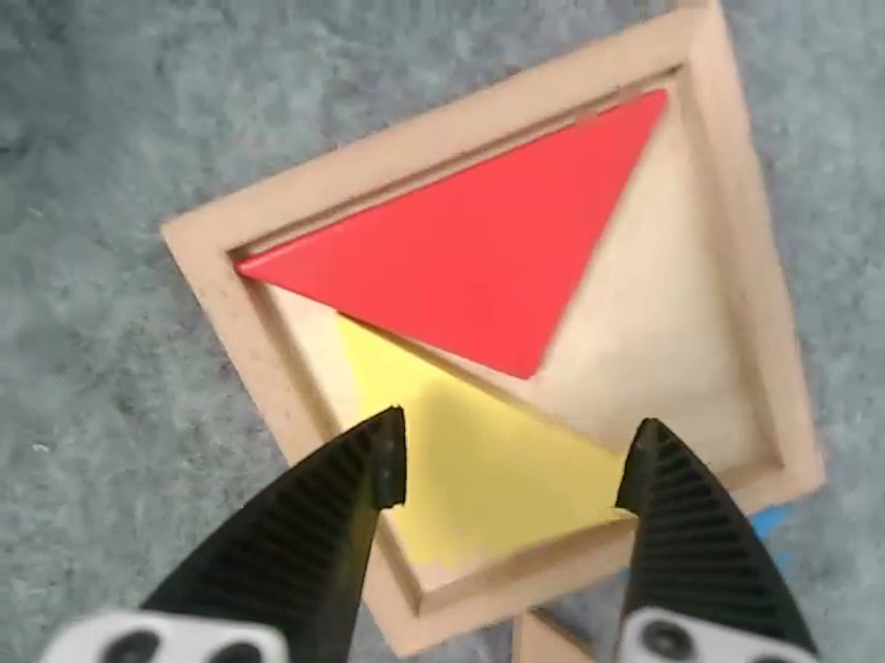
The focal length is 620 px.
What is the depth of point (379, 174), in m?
0.128
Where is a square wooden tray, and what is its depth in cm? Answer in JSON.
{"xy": [256, 352], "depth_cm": 13.4}
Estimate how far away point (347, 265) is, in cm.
13.5
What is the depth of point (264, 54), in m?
0.126
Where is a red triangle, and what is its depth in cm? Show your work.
Position in the image: (477, 249)
Edge pixels: (449, 176), (531, 375)
Apparent size = sqrt((531 - 449)^2 + (375 - 176)^2) = 215 px
Real size ≈ 5.1 cm
Depth = focal length * real size / apparent size = 620 * 5.1 / 215 = 14.7 cm
